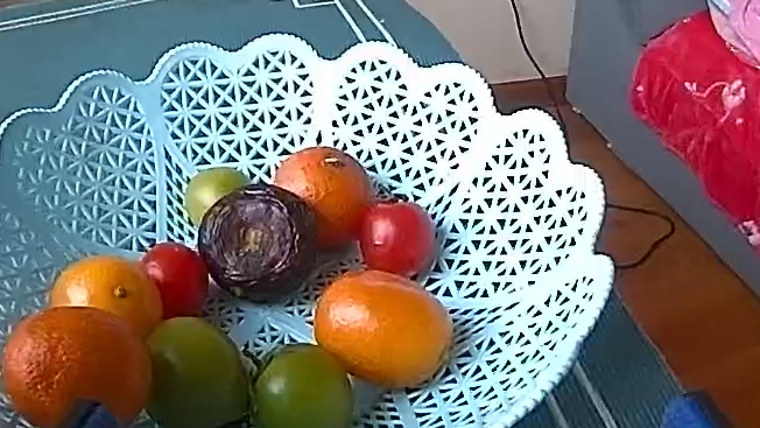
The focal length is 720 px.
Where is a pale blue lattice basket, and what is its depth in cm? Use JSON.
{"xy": [91, 172], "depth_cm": 26.8}
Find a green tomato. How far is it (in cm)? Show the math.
Pixel: (304, 392)
Edges: (253, 395), (352, 395)
Apparent size = 352 - 253 = 99 px
Actual size ≈ 2.8 cm
Depth = focal length × actual size / apparent size = 720 × 2.8 / 99 = 20.4 cm
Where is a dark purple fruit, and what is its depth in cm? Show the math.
Pixel: (259, 234)
Edges: (198, 242), (316, 242)
Apparent size = 316 - 198 = 118 px
Actual size ≈ 4.1 cm
Depth = focal length × actual size / apparent size = 720 × 4.1 / 118 = 25.0 cm
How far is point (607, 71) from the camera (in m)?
1.635
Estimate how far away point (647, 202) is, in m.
1.505
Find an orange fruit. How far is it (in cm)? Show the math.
Pixel: (382, 324)
Edges: (321, 299), (447, 357)
Apparent size = √((447 - 321)² + (357 - 299)²) = 139 px
Actual size ≈ 4.1 cm
Depth = focal length × actual size / apparent size = 720 × 4.1 / 139 = 21.2 cm
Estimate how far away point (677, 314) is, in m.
1.228
